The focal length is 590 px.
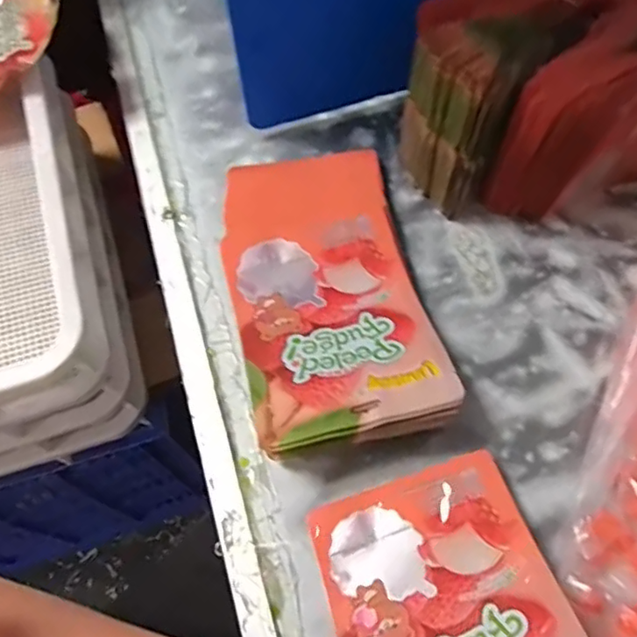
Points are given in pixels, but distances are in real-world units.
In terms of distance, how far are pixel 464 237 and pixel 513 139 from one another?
11.1cm

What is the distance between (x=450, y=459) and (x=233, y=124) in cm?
43.0

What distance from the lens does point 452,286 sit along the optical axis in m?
0.554

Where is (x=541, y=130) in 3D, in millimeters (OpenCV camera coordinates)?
(177, -148, 466)

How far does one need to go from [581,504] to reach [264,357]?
27.1 cm

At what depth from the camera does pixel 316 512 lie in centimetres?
46.7

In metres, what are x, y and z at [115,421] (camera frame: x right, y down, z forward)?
(-0.227, 0.115, 0.657)

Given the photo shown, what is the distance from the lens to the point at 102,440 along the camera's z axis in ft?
2.185

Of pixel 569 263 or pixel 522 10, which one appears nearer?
pixel 522 10

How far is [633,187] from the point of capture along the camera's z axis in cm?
60.0

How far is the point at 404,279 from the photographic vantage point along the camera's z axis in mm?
522

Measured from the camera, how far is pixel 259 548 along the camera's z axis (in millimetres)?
454

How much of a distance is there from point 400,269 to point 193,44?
414 millimetres

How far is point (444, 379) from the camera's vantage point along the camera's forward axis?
17.68 inches

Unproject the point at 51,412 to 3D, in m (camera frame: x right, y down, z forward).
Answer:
(-0.260, 0.092, 0.573)

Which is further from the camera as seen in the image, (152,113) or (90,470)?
(90,470)

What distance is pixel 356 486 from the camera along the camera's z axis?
474 mm

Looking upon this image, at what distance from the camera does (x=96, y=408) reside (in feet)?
2.004

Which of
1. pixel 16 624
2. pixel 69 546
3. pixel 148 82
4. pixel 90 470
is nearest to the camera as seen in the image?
pixel 16 624

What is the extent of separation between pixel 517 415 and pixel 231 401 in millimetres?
247

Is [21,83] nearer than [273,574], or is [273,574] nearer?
[273,574]

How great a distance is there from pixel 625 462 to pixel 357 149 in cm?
40.0

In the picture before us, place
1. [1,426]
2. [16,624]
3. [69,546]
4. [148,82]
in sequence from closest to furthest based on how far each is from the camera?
1. [16,624]
2. [1,426]
3. [148,82]
4. [69,546]
